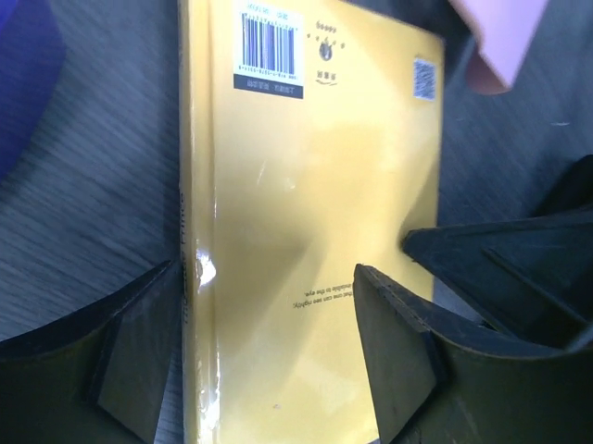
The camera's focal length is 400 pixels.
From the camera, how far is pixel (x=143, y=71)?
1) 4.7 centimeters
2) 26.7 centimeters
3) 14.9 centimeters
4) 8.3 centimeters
3) 14.9 centimeters
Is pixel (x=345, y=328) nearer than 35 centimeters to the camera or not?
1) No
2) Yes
2) Yes
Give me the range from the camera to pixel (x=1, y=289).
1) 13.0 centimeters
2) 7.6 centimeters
1) 13.0 centimeters
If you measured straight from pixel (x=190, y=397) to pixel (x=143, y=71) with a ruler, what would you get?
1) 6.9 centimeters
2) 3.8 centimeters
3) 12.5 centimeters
3) 12.5 centimeters
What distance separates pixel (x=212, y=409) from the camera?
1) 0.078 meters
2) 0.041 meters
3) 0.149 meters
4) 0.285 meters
3) 0.149 meters
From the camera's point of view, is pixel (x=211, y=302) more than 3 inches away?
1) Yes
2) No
1) Yes
